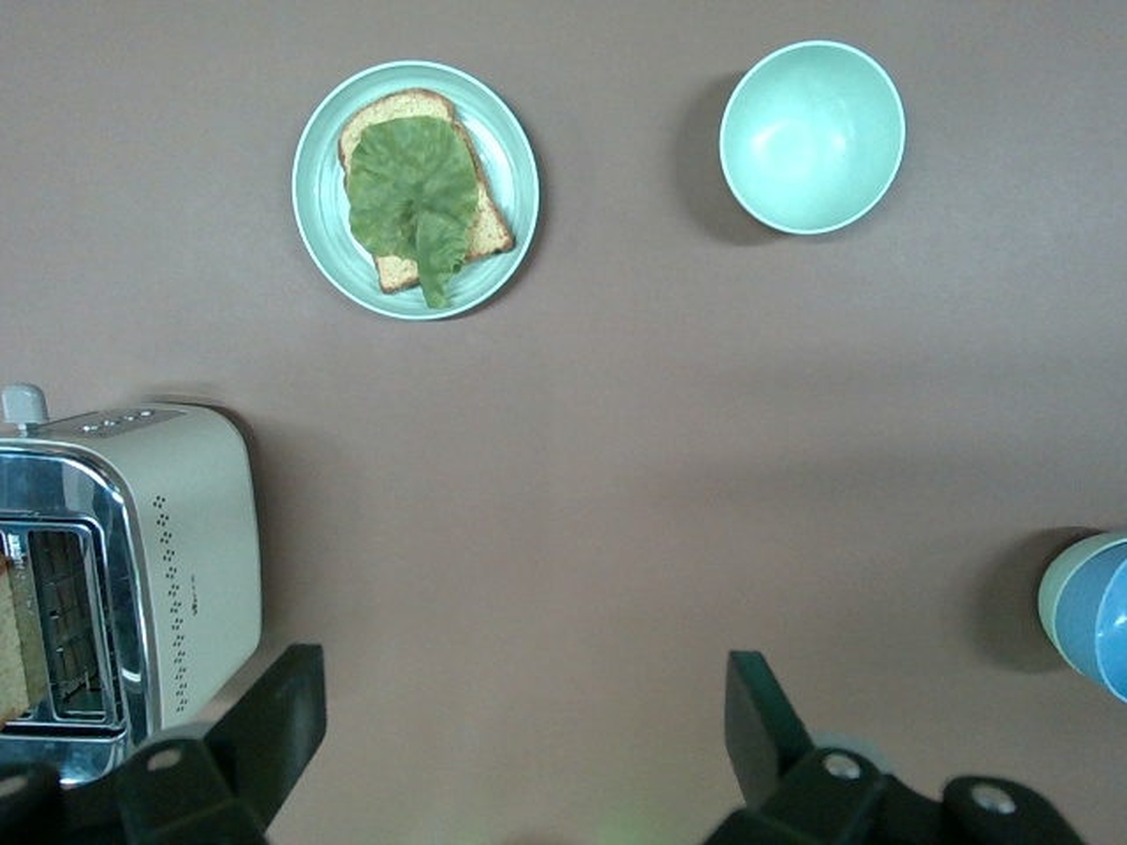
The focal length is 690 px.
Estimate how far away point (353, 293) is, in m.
0.56
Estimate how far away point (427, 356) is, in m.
0.59
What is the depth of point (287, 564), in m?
0.63
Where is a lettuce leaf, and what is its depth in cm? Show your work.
Position in the image: (412, 180)
Edges: (346, 192), (470, 220)
Size in pixels = √((470 − 346)² + (220 − 192)²) = 127 px
Physical size ≈ 10.3 cm
Distance from the camera = focal length × physical size / size in pixels = 690 × 10.3 / 127 = 56.0 cm
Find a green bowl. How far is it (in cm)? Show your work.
Position in the image: (812, 127)
Edges: (812, 41), (812, 233)
Size in pixels = 233 − 41 = 192 px
Physical size ≈ 13.5 cm
Distance from the camera = focal length × physical size / size in pixels = 690 × 13.5 / 192 = 48.5 cm
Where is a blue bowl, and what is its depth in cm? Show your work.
Position in the image: (1082, 602)
Edges: (1082, 541), (1082, 673)
Size in pixels = 673 − 541 = 132 px
Physical size ≈ 10.7 cm
Distance from the camera = focal length × physical size / size in pixels = 690 × 10.7 / 132 = 55.9 cm
